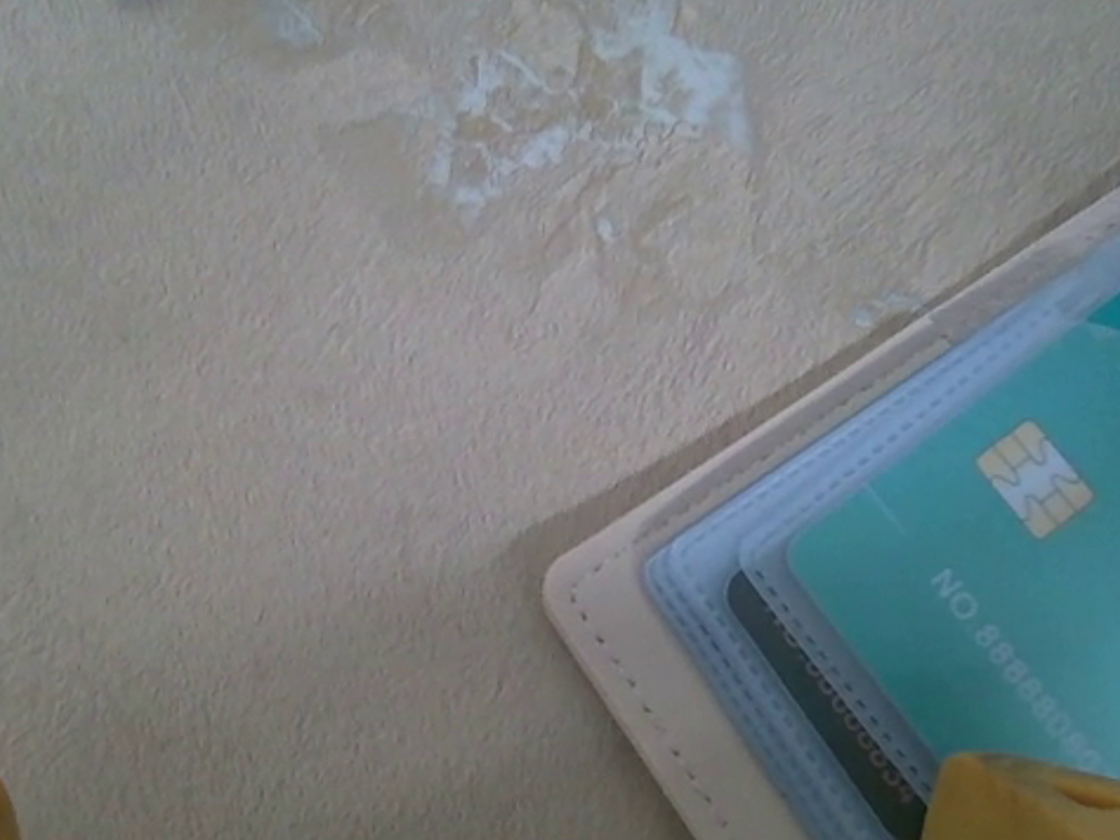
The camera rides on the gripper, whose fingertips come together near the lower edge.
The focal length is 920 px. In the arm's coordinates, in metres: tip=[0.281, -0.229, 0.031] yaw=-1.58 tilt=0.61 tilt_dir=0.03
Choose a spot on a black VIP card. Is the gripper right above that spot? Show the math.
Black VIP card: at (866, 763)
Spot straight below the gripper: (465, 778)
Error right in the image: about 0.044 m
Error up in the image: about 0.003 m
Image right, in the arm's axes = (cos(yaw), sin(yaw)) = (cos(-1.58), sin(-1.58)) = (-0.009, -1.000)
Image up, in the arm's axes = (-sin(yaw), cos(yaw)) = (1.000, -0.009)
Move = error right * image right + error up * image up = 0.044 * (-0.009, -1.000) + 0.003 * (1.000, -0.009) = (0.003, -0.044) m
New position = tip + move = (0.281, -0.229) + (0.003, -0.044) = (0.284, -0.273) m
Length of the move = sqrt(0.003^2 + (-0.044)^2) = 0.044 m
Lined up (within 0.02 m)? 0.044 >= 0.02, so no
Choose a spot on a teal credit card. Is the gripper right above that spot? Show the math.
Teal credit card: at (1017, 579)
Spot straight below the gripper: (465, 778)
Error right in the image: about 0.059 m
Error up in the image: about 0.024 m
Image right, in the arm's axes = (cos(yaw), sin(yaw)) = (cos(-1.58), sin(-1.58)) = (-0.009, -1.000)
Image up, in the arm's axes = (-sin(yaw), cos(yaw)) = (1.000, -0.009)
Move = error right * image right + error up * image up = 0.059 * (-0.009, -1.000) + 0.024 * (1.000, -0.009) = (0.023, -0.059) m
New position = tip + move = (0.281, -0.229) + (0.023, -0.059) = (0.304, -0.288) m
Length of the move = sqrt(0.023^2 + (-0.059)^2) = 0.063 m
Lined up (within 0.02 m)? 0.063 >= 0.02, so no
